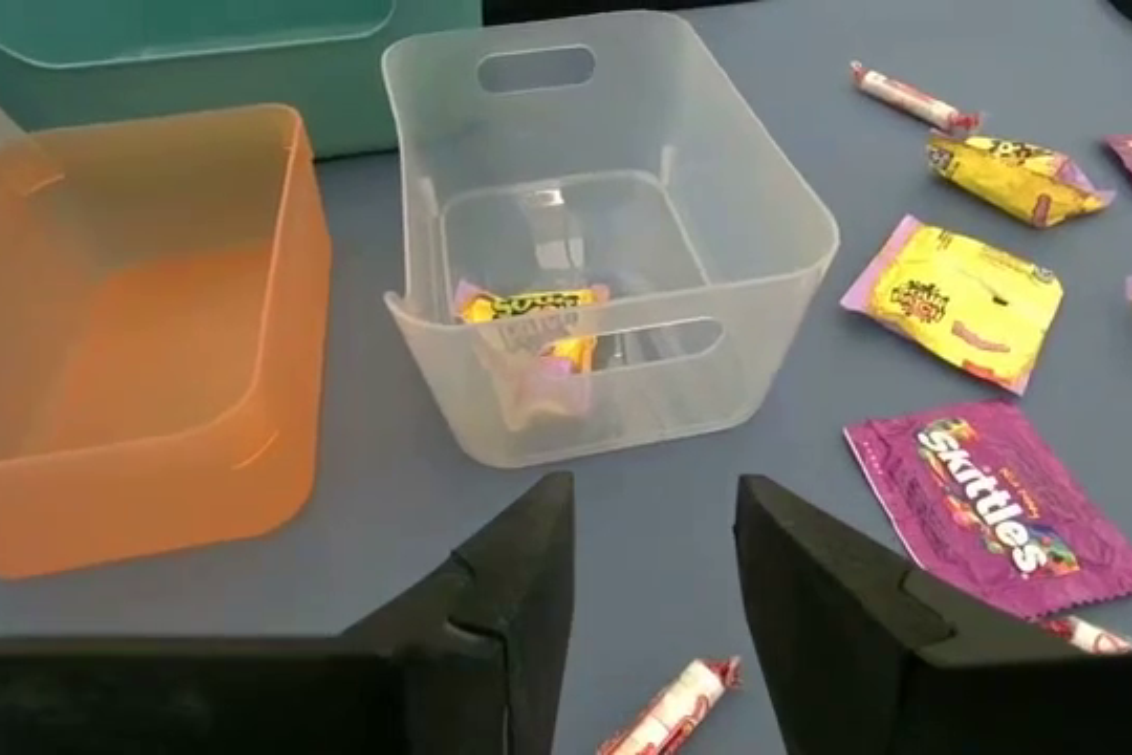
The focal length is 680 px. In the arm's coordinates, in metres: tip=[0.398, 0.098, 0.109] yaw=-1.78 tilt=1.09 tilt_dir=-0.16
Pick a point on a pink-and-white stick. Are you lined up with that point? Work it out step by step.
Pink-and-white stick: at (667, 716)
Where the gripper would land if lowered straight down: (670, 702)
Offset right in the image ~ -0.001 m
Offset up in the image ~ -0.003 m
Image right, in the arm's axes = (cos(yaw), sin(yaw)) = (cos(-1.78), sin(-1.78)) = (-0.208, -0.978)
Image up, in the arm's axes = (-sin(yaw), cos(yaw)) = (0.978, -0.208)
Move = offset right * image right + offset up * image up = -0.001 * (-0.208, -0.978) + (-0.003) * (0.978, -0.208) = (-0.003, 0.002) m
New position = tip + move = (0.398, 0.098) + (-0.003, 0.002) = (0.395, 0.100) m
Length of the move = sqrt((-0.003)**2 + 0.002**2) = 0.004 m
Lined up (within 0.02 m)? 0.004 < 0.02, so yes
